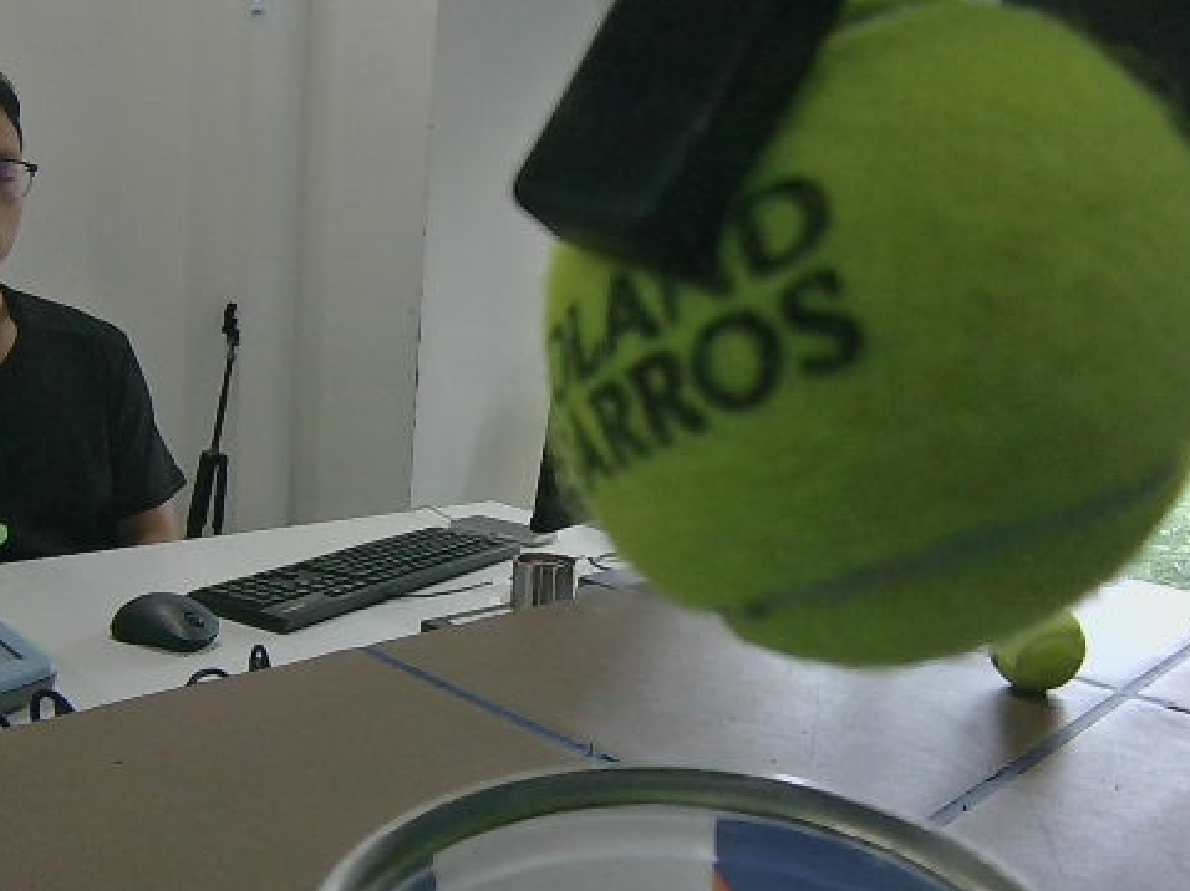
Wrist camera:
grip width for the ball near (882,444) (cm) = 7.5
measured depth of the ball near (882,444) (cm) = 11.5
